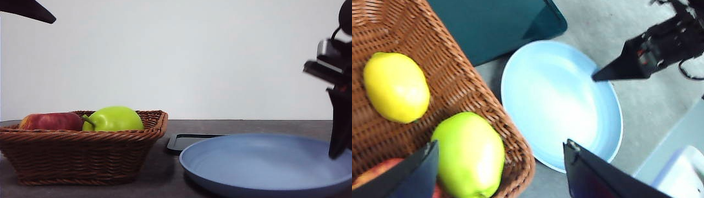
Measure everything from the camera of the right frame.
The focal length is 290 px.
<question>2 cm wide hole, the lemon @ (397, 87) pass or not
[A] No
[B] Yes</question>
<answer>A</answer>
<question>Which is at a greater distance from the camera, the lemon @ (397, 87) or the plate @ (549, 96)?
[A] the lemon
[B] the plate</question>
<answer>B</answer>
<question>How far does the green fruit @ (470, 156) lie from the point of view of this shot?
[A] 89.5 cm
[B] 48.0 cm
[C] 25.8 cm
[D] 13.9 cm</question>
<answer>C</answer>
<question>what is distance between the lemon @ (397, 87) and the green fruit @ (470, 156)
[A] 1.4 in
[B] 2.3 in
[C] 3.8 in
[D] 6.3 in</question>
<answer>C</answer>
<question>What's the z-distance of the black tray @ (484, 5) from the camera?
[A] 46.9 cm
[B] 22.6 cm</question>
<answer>A</answer>
